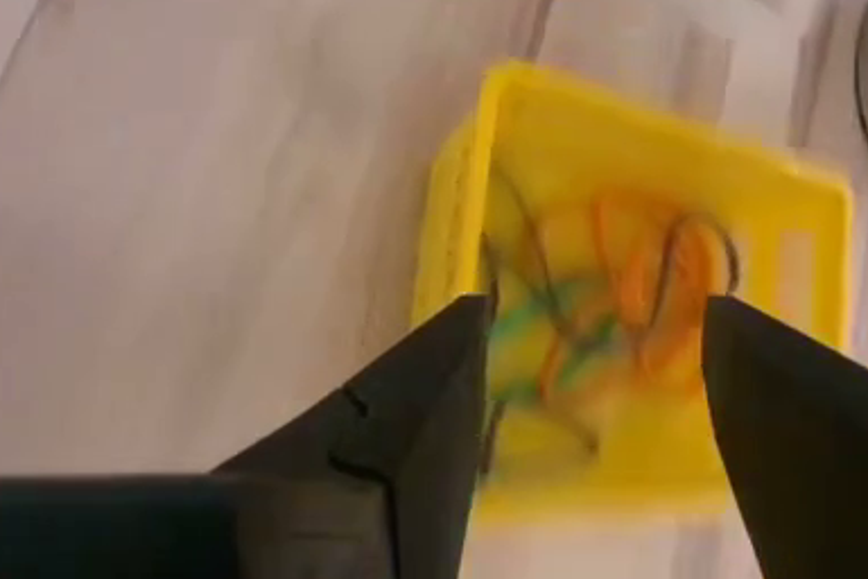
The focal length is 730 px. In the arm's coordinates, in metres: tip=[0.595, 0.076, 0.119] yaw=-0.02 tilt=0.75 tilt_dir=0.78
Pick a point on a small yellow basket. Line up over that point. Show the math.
Small yellow basket: pixel (552, 127)
Going straight down, the gripper lands at: (342, 314)
Offset right in the picture ≈ 0.057 m
Offset up in the picture ≈ 0.059 m
Picture right, in the arm's axes = (cos(yaw), sin(yaw)) = (cos(-0.02), sin(-0.02)) = (1.000, -0.020)
Picture up, in the arm's axes = (-sin(yaw), cos(yaw)) = (0.020, 1.000)
Move = offset right × picture right + offset up × picture up = 0.057 × (1.000, -0.020) + 0.059 × (0.020, 1.000) = (0.058, 0.058) m
Target = tip + move = (0.595, 0.076) + (0.058, 0.058) = (0.653, 0.134) m
Distance to move = √(0.058² + 0.058²) = 0.082 m
Lined up already (within 0.02 m)? 0.082 ≥ 0.02, so no
